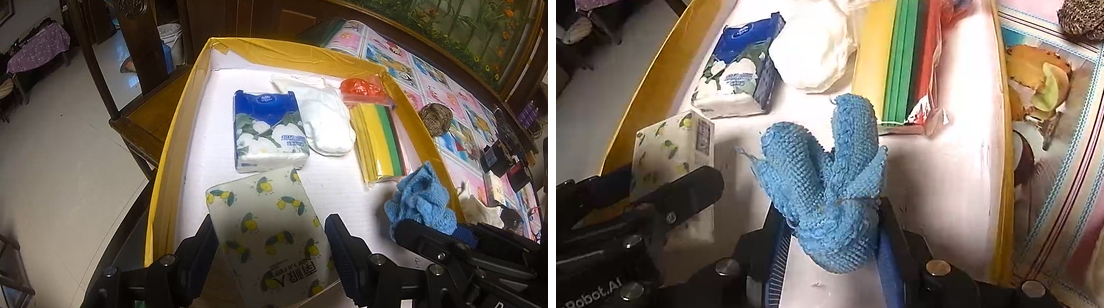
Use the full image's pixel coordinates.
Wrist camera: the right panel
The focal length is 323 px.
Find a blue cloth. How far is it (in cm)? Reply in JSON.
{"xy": [827, 179], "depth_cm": 9.6}
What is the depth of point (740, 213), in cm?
17.3
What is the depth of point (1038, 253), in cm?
11.1
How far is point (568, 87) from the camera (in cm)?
301.8
